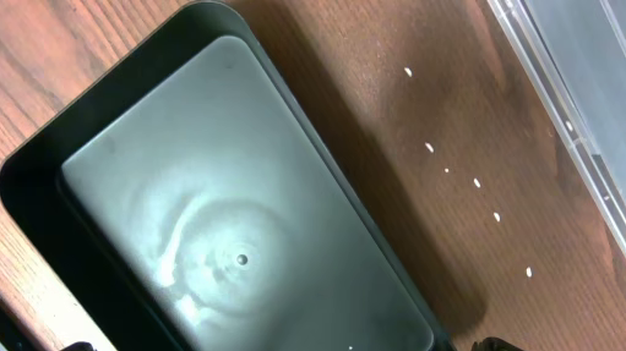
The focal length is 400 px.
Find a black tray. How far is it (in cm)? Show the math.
Location: (183, 203)
Edges: (111, 338), (348, 184)
Size in the image = √((348 - 111)² + (338 - 184)²) = 283 px
True size ≈ 18.6 cm
Depth = focal length · true size / size in the image = 400 · 18.6 / 283 = 26.3 cm
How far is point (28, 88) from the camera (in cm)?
26.8
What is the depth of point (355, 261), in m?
0.263
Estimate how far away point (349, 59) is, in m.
0.236
